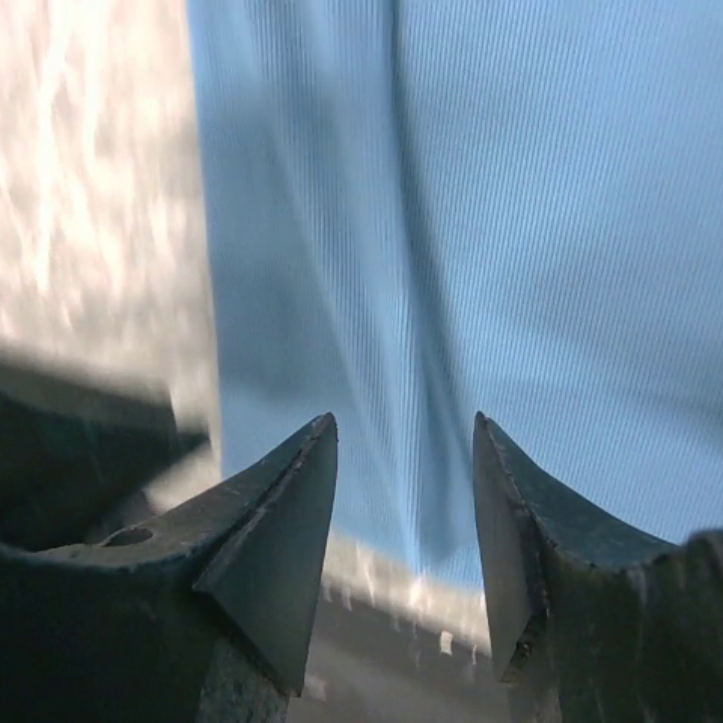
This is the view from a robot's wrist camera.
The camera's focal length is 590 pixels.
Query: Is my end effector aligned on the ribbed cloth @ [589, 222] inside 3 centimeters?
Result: Nope.
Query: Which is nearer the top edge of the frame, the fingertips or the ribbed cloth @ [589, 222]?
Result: The ribbed cloth @ [589, 222].
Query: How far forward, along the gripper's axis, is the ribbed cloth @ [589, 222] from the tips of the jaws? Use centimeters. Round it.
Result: 6
